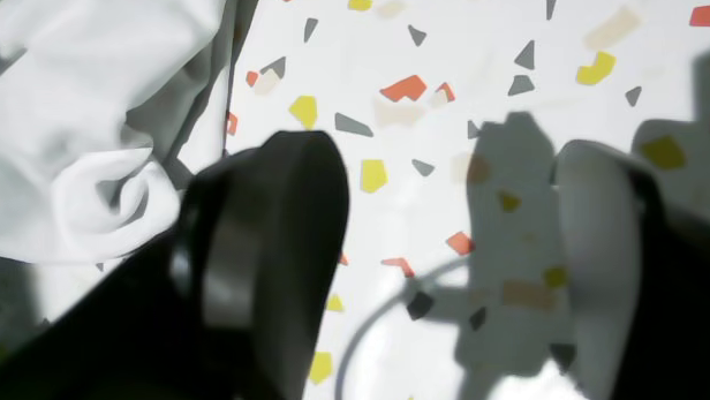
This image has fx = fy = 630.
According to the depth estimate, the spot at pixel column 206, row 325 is 81 mm from the camera.
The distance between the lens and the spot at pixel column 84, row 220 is 253 mm.
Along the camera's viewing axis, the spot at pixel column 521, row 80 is 198 mm out.
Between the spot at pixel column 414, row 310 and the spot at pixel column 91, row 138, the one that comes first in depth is the spot at pixel column 414, row 310.
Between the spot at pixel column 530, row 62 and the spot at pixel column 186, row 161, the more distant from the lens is the spot at pixel column 186, row 161.
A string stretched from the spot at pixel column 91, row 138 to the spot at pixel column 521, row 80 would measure 158 mm.
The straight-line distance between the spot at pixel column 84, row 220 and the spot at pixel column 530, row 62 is 172 mm.
